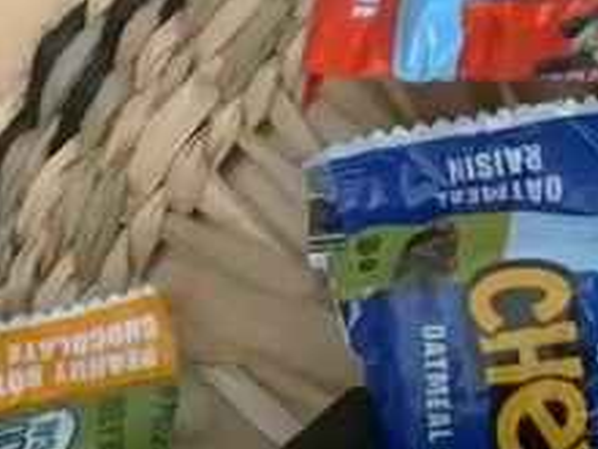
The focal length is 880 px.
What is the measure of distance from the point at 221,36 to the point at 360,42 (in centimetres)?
2.0

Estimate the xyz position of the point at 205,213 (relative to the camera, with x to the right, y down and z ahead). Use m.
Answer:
(-0.011, -0.001, 0.114)

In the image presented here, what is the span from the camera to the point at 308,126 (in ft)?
0.364

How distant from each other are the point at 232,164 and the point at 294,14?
0.066 ft

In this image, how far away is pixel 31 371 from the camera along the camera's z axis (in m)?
0.117

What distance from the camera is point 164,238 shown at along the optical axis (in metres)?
0.115

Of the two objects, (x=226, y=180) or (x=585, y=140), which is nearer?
(x=585, y=140)

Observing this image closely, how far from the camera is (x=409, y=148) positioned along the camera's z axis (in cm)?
9.0

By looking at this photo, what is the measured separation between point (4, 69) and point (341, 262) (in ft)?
0.189

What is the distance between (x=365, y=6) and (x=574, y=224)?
36 millimetres

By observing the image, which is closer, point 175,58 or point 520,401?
point 520,401

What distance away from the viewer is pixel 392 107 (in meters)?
0.109

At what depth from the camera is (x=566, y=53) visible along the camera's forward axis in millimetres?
95

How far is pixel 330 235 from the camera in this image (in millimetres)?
92

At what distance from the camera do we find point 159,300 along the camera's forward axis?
115mm

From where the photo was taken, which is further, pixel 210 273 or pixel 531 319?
pixel 210 273

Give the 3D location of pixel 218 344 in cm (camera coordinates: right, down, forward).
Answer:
(-1.0, 1.5, 11.4)

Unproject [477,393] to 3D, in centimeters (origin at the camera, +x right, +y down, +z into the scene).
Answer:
(1.8, 1.7, 8.6)

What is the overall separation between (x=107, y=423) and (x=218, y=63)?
1.86 inches

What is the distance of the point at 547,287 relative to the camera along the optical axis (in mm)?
85
